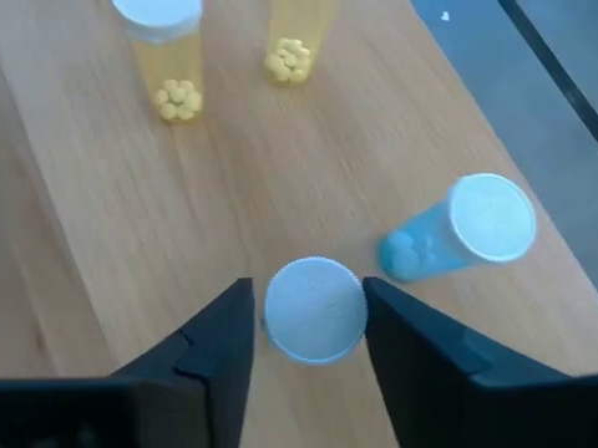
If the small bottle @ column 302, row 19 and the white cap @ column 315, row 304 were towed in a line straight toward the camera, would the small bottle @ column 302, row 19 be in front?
No
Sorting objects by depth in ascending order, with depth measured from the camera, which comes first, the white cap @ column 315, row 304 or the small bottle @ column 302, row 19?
The white cap
